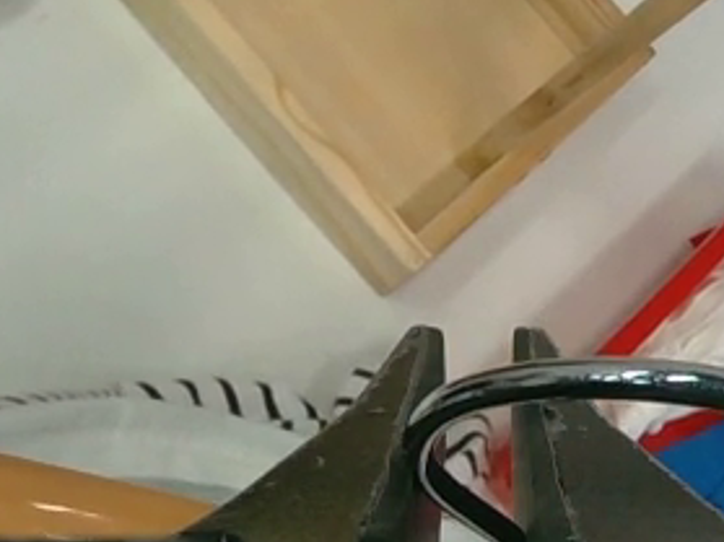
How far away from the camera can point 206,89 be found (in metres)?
0.572

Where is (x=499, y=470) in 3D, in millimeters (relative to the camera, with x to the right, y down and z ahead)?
(75, 107, 548)

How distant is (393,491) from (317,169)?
45.8cm

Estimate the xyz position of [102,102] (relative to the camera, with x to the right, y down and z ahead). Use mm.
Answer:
(-137, -91, 563)

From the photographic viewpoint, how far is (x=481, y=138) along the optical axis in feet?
1.921

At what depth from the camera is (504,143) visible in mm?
571

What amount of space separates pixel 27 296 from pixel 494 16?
33.3 centimetres

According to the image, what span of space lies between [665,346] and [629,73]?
0.579 ft

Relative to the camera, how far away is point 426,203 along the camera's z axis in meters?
0.600

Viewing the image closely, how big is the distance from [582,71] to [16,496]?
1.312 feet

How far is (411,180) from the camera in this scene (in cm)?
60.5

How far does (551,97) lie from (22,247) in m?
0.276

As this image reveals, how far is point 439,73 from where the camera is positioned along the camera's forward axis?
630 mm

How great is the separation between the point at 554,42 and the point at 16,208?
0.348 meters

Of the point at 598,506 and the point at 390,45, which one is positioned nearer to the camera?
the point at 598,506

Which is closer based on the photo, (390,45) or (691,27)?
(390,45)

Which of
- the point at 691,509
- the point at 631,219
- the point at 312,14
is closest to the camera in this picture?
the point at 691,509

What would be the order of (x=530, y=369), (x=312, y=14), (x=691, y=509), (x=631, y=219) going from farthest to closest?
(x=631, y=219)
(x=312, y=14)
(x=530, y=369)
(x=691, y=509)

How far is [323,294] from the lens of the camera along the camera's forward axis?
22.64 inches

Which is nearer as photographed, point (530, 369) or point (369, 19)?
point (530, 369)

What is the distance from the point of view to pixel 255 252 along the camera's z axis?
0.568m

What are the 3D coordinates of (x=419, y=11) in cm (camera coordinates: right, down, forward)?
(3.7, -16.4, 63.7)

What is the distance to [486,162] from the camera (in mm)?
590
